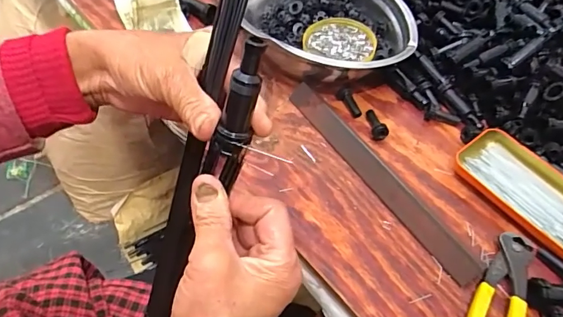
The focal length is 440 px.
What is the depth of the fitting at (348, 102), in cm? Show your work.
Opposite edges: (341, 88), (356, 118)
Physical size: about 3.9 cm
Size in the image = sqrt((356 - 341)^2 + (118 - 88)^2) = 34 px
Depth = focal length * physical size / size in the image = 440 * 3.9 / 34 = 50.5 cm
